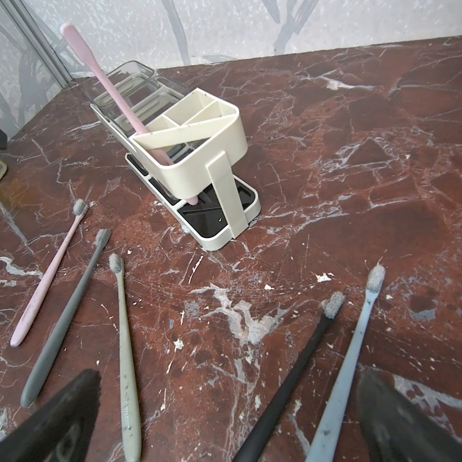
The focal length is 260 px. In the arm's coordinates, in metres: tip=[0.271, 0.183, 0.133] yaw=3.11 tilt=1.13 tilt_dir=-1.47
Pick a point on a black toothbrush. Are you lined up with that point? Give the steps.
Black toothbrush: at (289, 380)
Where the gripper would land if lowered vertically: (271, 412)
Gap right in the picture ~ 0.014 m
Gap up in the picture ~ 0.019 m
Picture right, in the arm's axes = (cos(yaw), sin(yaw)) = (cos(3.11), sin(3.11)) = (-1.000, 0.032)
Picture up, in the arm's axes = (-sin(yaw), cos(yaw)) = (-0.032, -1.000)
Move = gap right * picture right + gap up * picture up = 0.014 * (-1.000, 0.032) + 0.019 * (-0.032, -1.000) = (-0.015, -0.019) m
Goal = tip + move = (0.271, 0.183) + (-0.015, -0.019) = (0.256, 0.164) m
Length of the move = sqrt((-0.015)**2 + (-0.019)**2) = 0.024 m
Lined up (within 0.02 m)? 0.024 >= 0.02, so no
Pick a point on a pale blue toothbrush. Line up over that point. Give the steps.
Pale blue toothbrush: at (349, 360)
Where the gripper would land if lowered vertically: (271, 412)
Gap right in the picture ~ 0.060 m
Gap up in the picture ~ 0.030 m
Picture right, in the arm's axes = (cos(yaw), sin(yaw)) = (cos(3.11), sin(3.11)) = (-1.000, 0.032)
Picture up, in the arm's axes = (-sin(yaw), cos(yaw)) = (-0.032, -1.000)
Move = gap right * picture right + gap up * picture up = 0.060 * (-1.000, 0.032) + 0.030 * (-0.032, -1.000) = (-0.061, -0.028) m
Goal = tip + move = (0.271, 0.183) + (-0.061, -0.028) = (0.210, 0.155) m
Length of the move = sqrt((-0.061)**2 + (-0.028)**2) = 0.067 m
Lined up before the move (within 0.02 m)? 0.067 >= 0.02, so no
